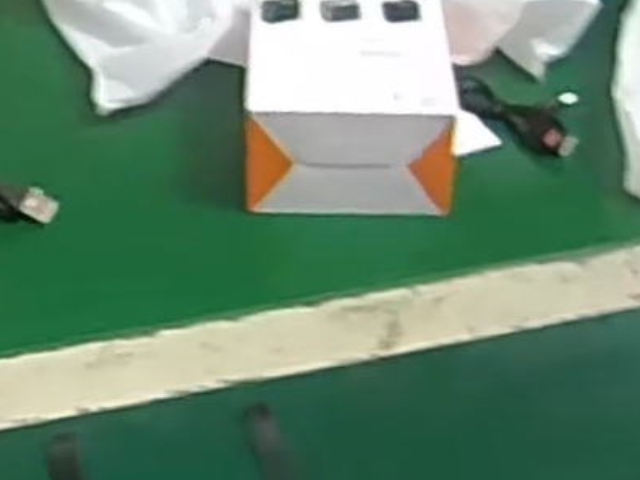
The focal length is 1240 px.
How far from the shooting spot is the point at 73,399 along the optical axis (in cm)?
50.8

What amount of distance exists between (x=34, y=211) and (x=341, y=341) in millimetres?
169

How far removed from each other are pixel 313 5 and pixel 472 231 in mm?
159

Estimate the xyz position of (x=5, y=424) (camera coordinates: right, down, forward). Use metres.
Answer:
(-0.127, 0.074, 0.501)

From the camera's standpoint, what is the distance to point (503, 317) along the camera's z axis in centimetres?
55.5

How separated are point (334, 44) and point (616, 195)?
17.1cm

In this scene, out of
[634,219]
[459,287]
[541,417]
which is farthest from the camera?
[634,219]

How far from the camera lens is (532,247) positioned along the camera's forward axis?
693 millimetres

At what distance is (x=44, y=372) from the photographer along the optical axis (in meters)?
0.525

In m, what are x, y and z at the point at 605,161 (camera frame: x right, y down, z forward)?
(0.150, -0.041, 0.652)

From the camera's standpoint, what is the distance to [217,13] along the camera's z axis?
0.660 m

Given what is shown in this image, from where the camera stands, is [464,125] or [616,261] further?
[464,125]

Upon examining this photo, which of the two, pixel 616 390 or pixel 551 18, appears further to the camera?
pixel 551 18

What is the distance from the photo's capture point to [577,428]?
0.504 meters

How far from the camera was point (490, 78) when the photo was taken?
0.722 metres

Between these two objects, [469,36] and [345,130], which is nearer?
[345,130]

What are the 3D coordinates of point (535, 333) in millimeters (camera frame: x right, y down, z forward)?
(95, 41, 549)

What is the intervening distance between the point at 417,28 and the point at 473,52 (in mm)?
63

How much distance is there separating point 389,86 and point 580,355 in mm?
156

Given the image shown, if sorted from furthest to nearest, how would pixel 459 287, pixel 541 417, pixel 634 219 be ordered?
1. pixel 634 219
2. pixel 459 287
3. pixel 541 417

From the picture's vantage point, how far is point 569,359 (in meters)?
0.537

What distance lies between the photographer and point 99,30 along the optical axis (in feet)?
2.273

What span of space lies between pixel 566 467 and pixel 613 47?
11.24 inches
